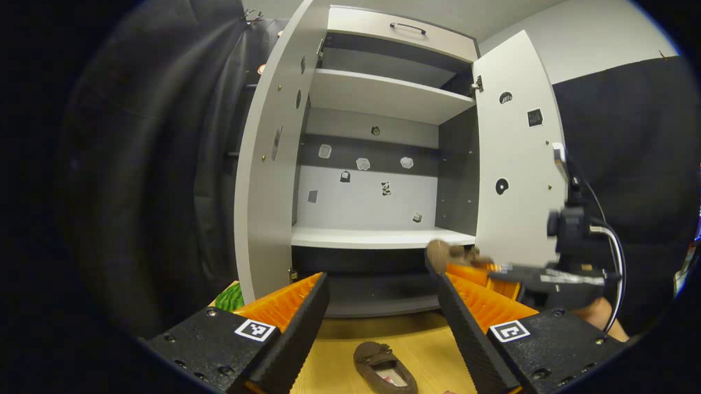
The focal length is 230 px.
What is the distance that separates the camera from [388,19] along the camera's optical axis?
45.1 centimetres

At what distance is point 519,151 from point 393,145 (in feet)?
1.411

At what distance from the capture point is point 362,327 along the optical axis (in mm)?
540

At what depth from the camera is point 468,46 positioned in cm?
48.0

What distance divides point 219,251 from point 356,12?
3.385ft

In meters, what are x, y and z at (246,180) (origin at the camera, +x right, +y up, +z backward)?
(-0.102, 0.016, -0.198)

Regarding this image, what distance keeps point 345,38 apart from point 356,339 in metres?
0.928

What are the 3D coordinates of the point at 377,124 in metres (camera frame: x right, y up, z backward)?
(0.087, 0.277, -0.707)

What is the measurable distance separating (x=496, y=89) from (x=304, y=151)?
60.5 cm

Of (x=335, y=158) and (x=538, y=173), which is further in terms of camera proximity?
(x=335, y=158)

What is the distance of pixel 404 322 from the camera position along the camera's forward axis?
21.83 inches

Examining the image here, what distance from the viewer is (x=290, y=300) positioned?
119mm

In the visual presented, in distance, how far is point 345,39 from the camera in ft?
1.573

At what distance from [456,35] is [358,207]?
755 mm

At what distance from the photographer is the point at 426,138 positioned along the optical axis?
0.731 metres

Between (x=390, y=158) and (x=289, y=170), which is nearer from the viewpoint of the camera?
(x=289, y=170)

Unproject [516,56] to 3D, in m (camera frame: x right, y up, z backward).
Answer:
(0.382, 0.379, -0.311)

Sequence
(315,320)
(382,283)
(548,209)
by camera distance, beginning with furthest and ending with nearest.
(382,283) > (548,209) > (315,320)

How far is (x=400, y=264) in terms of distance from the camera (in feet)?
2.444

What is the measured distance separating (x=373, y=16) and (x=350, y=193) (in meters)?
0.655

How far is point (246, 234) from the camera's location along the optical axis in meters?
0.198

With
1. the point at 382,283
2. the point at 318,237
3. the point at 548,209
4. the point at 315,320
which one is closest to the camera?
the point at 315,320

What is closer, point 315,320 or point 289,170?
point 315,320
